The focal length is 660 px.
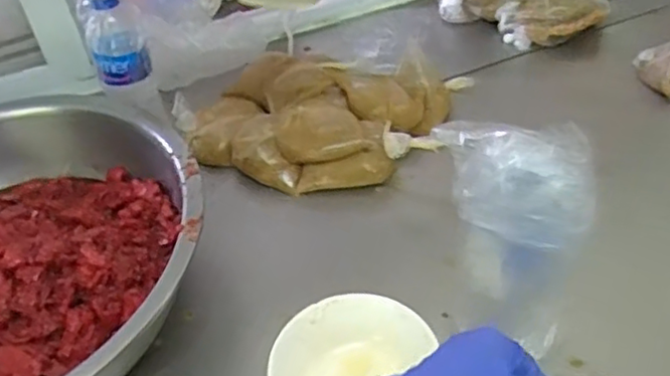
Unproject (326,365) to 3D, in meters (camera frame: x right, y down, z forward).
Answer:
(-0.007, 0.155, 0.573)

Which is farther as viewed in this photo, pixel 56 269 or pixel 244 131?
pixel 244 131

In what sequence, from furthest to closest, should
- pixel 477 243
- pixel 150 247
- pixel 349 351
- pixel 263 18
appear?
1. pixel 263 18
2. pixel 150 247
3. pixel 349 351
4. pixel 477 243

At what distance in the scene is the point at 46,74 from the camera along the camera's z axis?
0.888 meters

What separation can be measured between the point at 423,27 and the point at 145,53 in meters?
0.444

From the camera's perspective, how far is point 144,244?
2.179 feet

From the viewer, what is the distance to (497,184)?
48.1 centimetres

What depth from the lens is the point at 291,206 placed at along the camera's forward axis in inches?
30.20

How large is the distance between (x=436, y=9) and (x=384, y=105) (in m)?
0.302

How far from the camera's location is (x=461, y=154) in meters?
0.502

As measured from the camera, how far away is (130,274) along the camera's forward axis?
61.8 centimetres

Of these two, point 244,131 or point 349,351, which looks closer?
point 349,351

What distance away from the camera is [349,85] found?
83.0 cm

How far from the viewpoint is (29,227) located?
657mm

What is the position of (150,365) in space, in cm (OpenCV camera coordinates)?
(-16.9, 16.3, 60.2)

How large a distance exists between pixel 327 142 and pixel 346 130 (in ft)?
0.085

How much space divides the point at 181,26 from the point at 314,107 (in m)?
0.253

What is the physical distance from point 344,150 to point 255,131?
11.9cm

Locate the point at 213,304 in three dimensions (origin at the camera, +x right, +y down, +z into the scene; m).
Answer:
(-0.126, 0.120, 0.680)

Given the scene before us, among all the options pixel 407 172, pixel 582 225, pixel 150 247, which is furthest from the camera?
pixel 407 172

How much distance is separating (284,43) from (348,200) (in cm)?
27.6

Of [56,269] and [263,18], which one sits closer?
[56,269]

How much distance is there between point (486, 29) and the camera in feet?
3.299
